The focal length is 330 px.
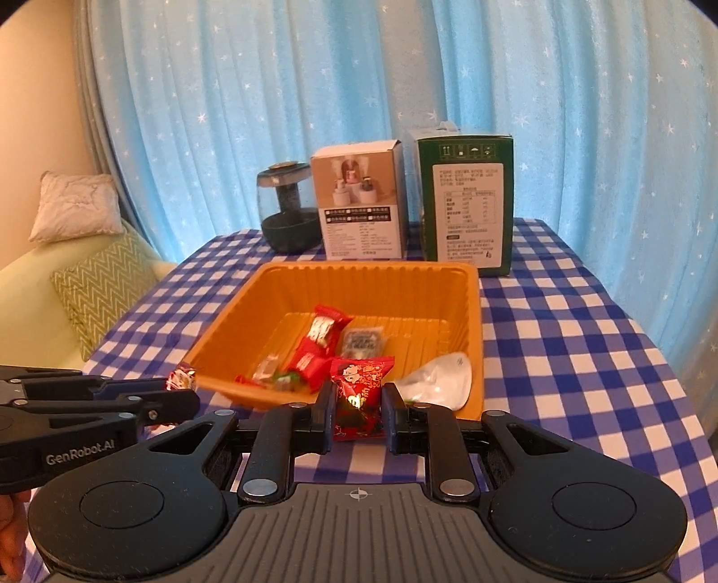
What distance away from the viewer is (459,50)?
553 mm

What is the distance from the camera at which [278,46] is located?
2.125 ft

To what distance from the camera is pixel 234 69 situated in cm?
73.3

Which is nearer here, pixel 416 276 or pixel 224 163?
pixel 416 276

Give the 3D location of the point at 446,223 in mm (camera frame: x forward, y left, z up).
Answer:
(441, -122, 118)

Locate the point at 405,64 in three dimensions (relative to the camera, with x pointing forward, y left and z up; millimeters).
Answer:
(544, -97, 496)

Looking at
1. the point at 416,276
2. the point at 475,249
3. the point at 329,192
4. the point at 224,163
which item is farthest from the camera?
the point at 224,163

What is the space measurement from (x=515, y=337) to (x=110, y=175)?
1.67 meters

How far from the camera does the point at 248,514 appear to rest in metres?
0.05

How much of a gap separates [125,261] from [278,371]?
1132 millimetres

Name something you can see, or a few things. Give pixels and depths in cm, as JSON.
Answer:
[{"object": "white pouch", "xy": [442, 374], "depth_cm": 25.1}, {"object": "orange tray", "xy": [475, 314], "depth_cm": 30.6}, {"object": "green box", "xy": [466, 202], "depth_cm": 42.0}, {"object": "brighter red candy", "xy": [359, 395], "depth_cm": 12.5}]

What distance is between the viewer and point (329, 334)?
371mm

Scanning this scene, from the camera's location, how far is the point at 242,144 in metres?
0.89

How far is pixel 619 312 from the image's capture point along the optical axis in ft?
1.16

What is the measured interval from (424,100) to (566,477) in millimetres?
715

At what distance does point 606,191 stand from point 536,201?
0.603 feet

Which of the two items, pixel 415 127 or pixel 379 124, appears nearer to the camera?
pixel 415 127

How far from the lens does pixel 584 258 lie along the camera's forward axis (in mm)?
702
